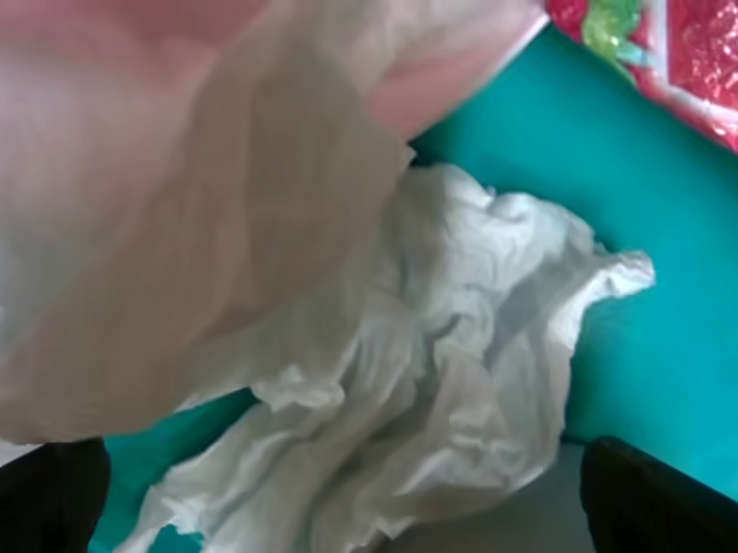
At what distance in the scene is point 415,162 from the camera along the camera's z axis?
113 mm

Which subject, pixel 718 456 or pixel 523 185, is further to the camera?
pixel 718 456

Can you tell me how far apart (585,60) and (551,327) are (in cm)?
5.9

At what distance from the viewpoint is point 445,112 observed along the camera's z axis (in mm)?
104

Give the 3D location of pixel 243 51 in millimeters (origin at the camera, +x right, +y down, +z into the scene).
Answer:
(-24, -44, 95)

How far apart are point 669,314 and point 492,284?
0.163 ft

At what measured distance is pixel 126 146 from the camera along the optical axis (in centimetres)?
10.3

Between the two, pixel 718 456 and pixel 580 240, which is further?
pixel 718 456

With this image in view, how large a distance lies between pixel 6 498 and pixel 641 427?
0.15 m

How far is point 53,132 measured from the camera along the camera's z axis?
102 millimetres

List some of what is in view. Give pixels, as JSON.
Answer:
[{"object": "napkin", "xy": [438, 383]}, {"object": "red sauce packet", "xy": [731, 62]}, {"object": "pink plate", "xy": [452, 69]}]

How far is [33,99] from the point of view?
3.95 inches

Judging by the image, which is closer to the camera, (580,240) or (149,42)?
(149,42)

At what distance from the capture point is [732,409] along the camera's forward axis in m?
0.14

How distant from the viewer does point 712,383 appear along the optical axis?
0.460 ft

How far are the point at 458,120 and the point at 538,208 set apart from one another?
2.7cm

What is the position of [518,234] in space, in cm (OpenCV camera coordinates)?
(3.4, -1.0, 11.5)

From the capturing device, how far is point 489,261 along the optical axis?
0.12 metres
